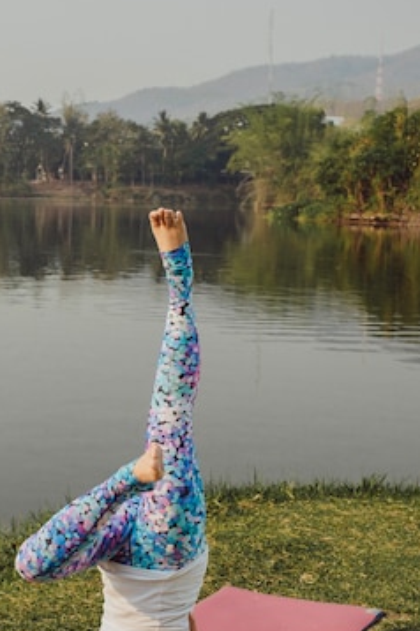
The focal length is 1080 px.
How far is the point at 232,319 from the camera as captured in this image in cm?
1506

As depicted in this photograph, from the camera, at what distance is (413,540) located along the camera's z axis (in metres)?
5.78

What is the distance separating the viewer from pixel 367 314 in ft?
52.6

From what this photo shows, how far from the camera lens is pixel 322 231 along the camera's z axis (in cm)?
3595

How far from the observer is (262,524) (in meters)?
5.97

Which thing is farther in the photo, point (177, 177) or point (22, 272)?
point (177, 177)

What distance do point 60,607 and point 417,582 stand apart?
1666 millimetres

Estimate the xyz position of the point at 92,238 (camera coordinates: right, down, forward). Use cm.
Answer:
(-337, -221, 3100)

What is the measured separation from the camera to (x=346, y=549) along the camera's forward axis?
5.56m

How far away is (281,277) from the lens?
2066cm

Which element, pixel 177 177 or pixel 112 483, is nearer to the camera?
pixel 112 483

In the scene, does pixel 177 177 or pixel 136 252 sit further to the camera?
pixel 177 177

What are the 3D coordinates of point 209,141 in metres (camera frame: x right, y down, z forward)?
(-0.08, -11.78, 73.79)

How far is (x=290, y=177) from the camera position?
49.6 meters

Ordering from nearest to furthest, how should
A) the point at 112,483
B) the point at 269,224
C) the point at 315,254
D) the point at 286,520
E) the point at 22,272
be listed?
the point at 112,483 → the point at 286,520 → the point at 22,272 → the point at 315,254 → the point at 269,224

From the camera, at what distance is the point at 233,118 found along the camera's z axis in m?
76.0

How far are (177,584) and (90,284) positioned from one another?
15860 mm

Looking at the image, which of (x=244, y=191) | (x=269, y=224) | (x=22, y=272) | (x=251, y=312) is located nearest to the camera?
(x=251, y=312)

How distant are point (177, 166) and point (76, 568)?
70956 mm

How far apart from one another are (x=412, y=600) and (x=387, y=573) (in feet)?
1.27

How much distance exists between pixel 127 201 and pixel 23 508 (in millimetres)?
66066

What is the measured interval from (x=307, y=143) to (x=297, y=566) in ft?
151

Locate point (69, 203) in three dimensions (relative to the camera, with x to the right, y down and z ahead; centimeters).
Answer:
(-863, -689, 6631)
